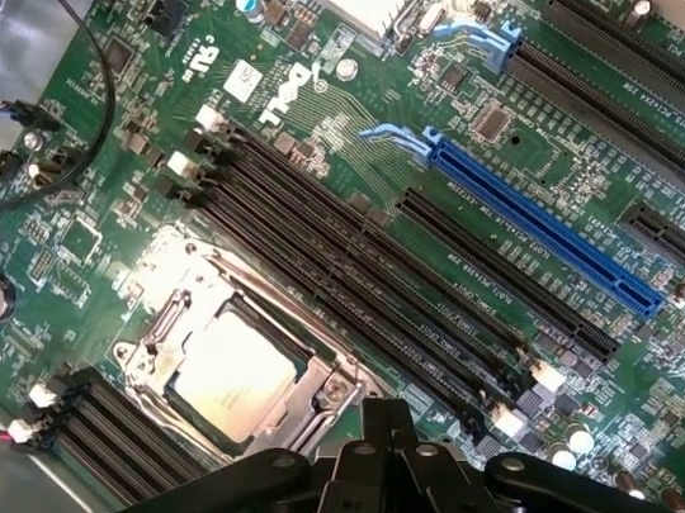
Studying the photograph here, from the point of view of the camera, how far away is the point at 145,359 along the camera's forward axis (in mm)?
206

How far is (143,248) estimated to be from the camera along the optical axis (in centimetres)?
21.0

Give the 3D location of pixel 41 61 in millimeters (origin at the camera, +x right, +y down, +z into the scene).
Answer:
(-140, -91, 235)

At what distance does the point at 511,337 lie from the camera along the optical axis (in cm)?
17.4

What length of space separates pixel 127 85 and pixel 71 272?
8.4 centimetres

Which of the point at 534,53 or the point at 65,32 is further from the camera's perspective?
the point at 65,32

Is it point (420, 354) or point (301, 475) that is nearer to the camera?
point (301, 475)

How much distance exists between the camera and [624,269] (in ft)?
0.53

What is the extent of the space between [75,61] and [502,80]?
17.5 centimetres

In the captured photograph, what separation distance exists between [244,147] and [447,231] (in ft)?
0.27

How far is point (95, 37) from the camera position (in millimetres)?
211

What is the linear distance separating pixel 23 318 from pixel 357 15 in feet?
0.64

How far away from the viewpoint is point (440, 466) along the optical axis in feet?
0.33

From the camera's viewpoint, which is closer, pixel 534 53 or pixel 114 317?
pixel 534 53

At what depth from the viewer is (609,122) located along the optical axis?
160mm

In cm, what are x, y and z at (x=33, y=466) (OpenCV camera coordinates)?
(-13.7, 9.4, 21.6)

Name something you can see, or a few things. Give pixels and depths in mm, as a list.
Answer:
- cpu (235, 374): 195 mm
- metal-framed socket (324, 397): 191 mm
- green motherboard (91, 241): 216 mm

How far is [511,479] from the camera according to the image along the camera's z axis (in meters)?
0.10
